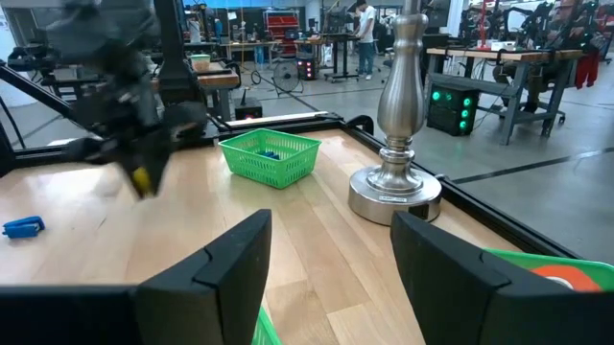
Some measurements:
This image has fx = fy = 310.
Please tell me the depth of the spot at pixel (37, 139) as seen from the camera.

Around 9 ft.

Say which is more distant from the camera: the spot at pixel (590, 20) or the spot at pixel (310, 91).

The spot at pixel (310, 91).

How do the spot at pixel (263, 58) and the spot at pixel (519, 69) compare, which is closer to the camera?

The spot at pixel (519, 69).

Find the distance between the spot at pixel (528, 86) and the camera.

Around 10 ft.

Is the spot at pixel (97, 118) more distant from the camera than 2 ft? Write 1 for yes and 0 for no.

0

